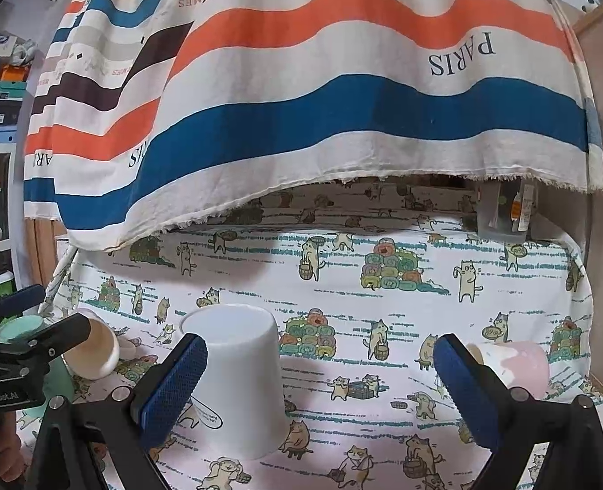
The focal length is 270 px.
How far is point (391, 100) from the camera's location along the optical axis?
249 millimetres

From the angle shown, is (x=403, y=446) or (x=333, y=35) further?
(x=333, y=35)

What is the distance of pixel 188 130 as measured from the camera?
25.4cm

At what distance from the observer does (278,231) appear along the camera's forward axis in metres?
0.35

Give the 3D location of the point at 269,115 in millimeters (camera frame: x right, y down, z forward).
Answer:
(-39, -150, 291)

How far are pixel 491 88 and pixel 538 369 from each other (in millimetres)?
301

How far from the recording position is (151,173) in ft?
0.90

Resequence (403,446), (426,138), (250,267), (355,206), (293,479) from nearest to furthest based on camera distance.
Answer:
1. (293,479)
2. (403,446)
3. (426,138)
4. (250,267)
5. (355,206)

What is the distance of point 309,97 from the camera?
0.911 ft

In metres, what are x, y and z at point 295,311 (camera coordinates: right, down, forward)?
(-0.008, 0.087, 0.348)

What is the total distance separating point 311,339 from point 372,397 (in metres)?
0.12

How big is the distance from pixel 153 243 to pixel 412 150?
41.0 cm

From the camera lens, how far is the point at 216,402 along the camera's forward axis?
0.511 ft

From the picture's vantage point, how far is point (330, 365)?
30.2 centimetres

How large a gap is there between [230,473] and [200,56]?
40.5 centimetres

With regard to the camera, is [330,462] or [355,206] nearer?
[330,462]

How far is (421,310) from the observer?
0.977 ft

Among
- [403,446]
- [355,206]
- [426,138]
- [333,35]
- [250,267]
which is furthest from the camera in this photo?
[355,206]

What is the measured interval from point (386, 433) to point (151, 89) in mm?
552

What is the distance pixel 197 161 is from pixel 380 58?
8.79 inches

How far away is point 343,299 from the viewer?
1.083ft

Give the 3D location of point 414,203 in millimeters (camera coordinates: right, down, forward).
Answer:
(194, -74, 441)

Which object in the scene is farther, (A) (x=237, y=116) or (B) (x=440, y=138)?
(B) (x=440, y=138)
